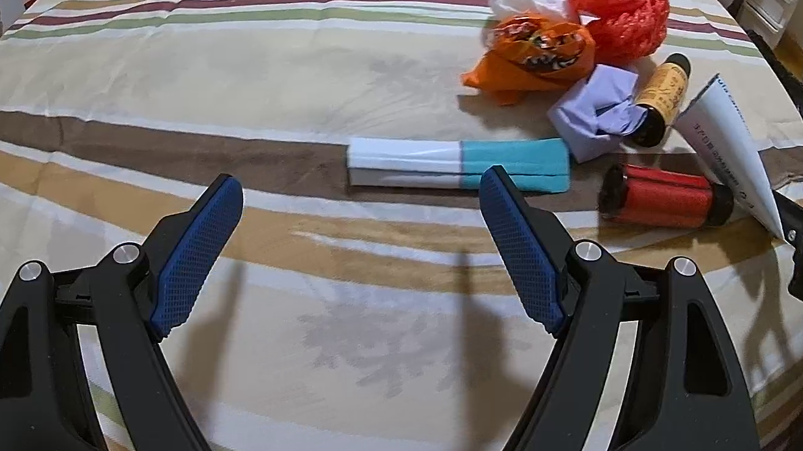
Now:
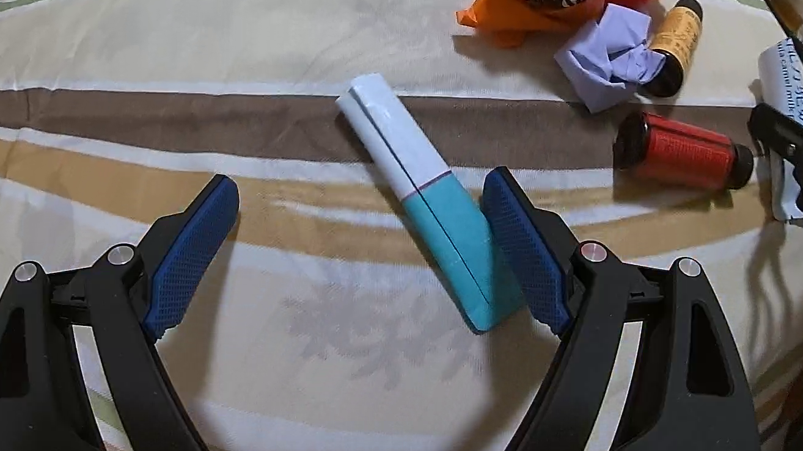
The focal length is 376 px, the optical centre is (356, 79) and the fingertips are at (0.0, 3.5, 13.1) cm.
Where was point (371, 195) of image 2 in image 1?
[381, 229]
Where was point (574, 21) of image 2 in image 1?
[565, 81]
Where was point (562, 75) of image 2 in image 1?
[553, 129]
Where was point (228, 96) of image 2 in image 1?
[256, 140]
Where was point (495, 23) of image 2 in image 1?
[495, 84]
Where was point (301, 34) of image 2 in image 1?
[324, 88]
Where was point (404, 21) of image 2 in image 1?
[415, 80]
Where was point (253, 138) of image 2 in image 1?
[279, 178]
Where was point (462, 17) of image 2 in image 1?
[466, 79]
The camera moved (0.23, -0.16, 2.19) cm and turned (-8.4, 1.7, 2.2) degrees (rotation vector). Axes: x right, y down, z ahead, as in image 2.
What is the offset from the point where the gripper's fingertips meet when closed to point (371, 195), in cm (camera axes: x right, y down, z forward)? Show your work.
In image 1: (381, 229)
Lens distortion: too large to triangulate
Depth by eye ≈ 12.0 cm
Right of the camera = (x − centre x) × depth / focal length = (371 − 356) × 12.0 / 376 = 0.5 cm
Down from the camera = (y − centre y) × depth / focal length = (195 − 79) × 12.0 / 376 = 3.7 cm
Offset = (right, down, depth) − fingertips = (0.5, 3.7, 12.0) − (0.0, 3.5, 13.1) = (0.5, 0.2, -1.1) cm
Is that point where the fingertips would close? yes
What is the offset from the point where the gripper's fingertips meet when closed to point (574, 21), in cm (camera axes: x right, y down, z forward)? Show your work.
In image 1: (565, 81)
Lens distortion: too large to triangulate
Depth by eye ≈ 13.6 cm
Right of the camera ≈ 9.0 cm
Down from the camera ≈ -2.4 cm
Offset = (right, down, depth) − fingertips = (9.0, -2.4, 13.6) − (0.0, 3.5, 13.1) = (9.0, -5.9, 0.5) cm
Is that point where the fingertips would close? no
